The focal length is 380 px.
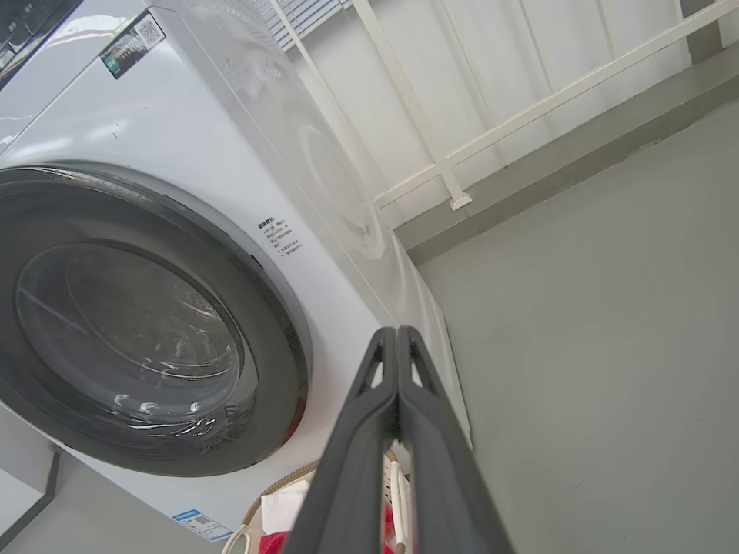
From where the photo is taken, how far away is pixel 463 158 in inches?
53.48

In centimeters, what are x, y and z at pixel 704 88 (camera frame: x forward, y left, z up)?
(112.2, -103.0, 58.4)

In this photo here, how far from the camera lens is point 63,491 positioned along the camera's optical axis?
5.022 ft

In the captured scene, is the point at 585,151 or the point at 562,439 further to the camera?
the point at 585,151

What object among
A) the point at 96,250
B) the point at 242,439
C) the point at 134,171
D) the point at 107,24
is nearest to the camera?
the point at 107,24

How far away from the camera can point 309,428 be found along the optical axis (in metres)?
0.596

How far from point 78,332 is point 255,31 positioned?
0.555 m

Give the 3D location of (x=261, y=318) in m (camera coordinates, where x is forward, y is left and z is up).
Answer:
(0.456, 0.131, -0.050)

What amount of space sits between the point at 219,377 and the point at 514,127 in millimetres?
1230

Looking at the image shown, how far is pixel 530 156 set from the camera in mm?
1433

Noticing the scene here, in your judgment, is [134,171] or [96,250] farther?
[96,250]

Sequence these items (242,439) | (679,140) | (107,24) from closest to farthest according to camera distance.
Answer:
(107,24), (242,439), (679,140)

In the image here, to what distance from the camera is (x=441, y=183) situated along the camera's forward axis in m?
1.496

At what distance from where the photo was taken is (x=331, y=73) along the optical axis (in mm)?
1368

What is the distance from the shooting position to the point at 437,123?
1.414 metres

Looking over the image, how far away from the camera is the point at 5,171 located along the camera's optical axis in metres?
0.385

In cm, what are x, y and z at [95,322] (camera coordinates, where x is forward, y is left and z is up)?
(57.9, 41.9, -6.9)

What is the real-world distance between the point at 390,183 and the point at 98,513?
1.562 m

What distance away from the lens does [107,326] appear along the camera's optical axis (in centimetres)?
57.8

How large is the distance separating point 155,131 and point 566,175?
121.3 centimetres

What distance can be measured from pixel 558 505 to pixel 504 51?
1.361 m

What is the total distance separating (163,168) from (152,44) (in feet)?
0.382
